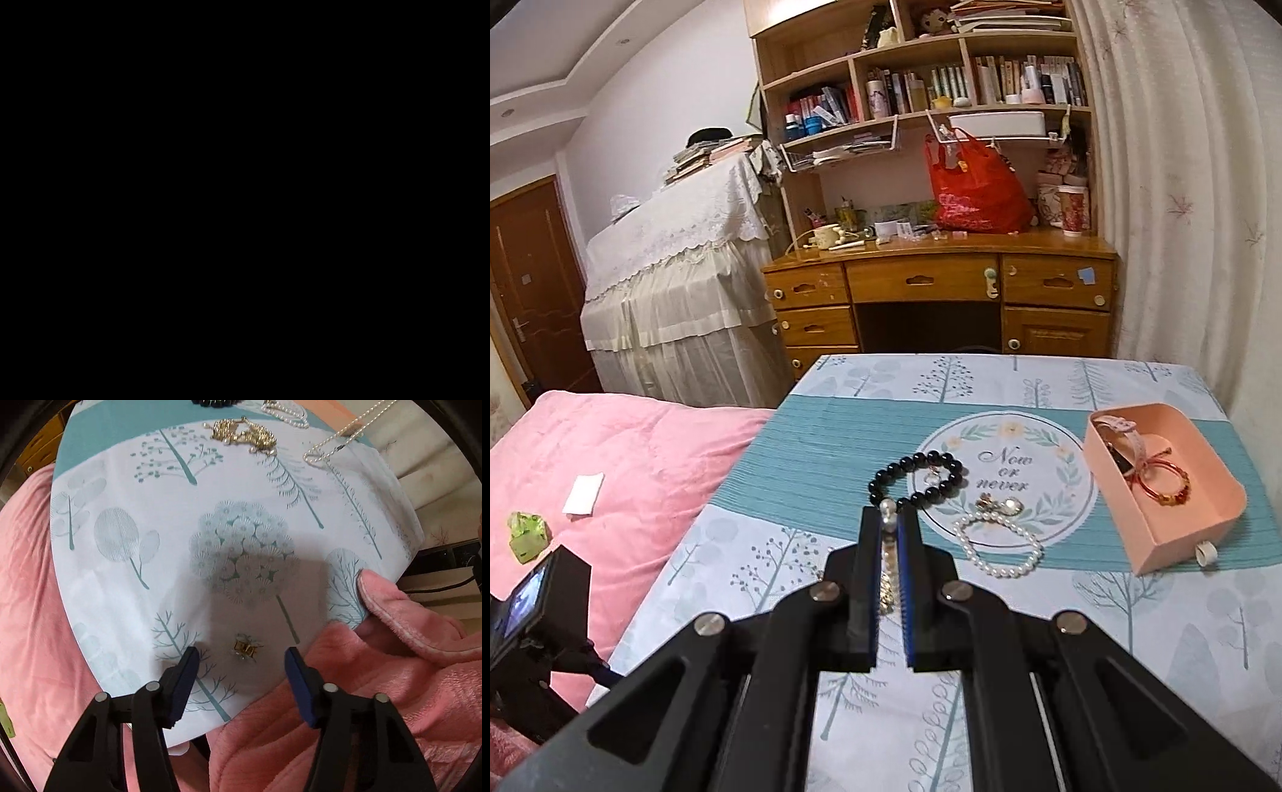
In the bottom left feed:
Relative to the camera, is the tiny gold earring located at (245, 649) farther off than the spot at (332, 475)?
No.
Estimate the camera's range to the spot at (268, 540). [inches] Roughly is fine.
~6 in.
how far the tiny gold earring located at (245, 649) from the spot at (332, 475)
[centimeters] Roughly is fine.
~24 cm.
